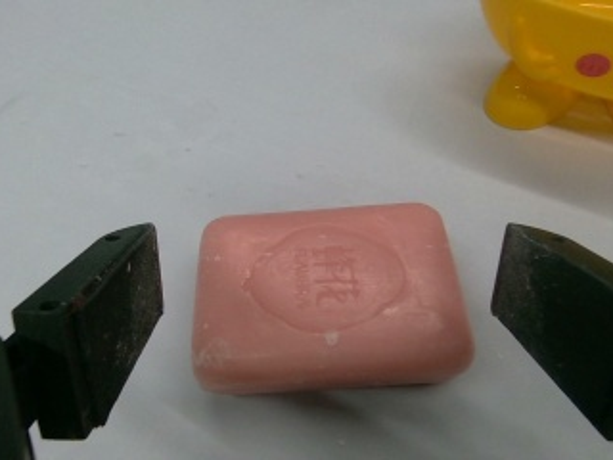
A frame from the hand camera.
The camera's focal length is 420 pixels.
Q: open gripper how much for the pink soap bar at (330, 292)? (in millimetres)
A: roughly 52 millimetres
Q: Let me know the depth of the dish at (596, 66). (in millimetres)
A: roughly 137 millimetres
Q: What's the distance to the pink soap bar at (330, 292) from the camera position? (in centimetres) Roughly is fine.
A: roughly 12 centimetres
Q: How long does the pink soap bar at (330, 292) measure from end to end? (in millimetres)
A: roughly 75 millimetres
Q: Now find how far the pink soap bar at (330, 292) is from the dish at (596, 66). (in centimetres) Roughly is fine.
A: roughly 12 centimetres
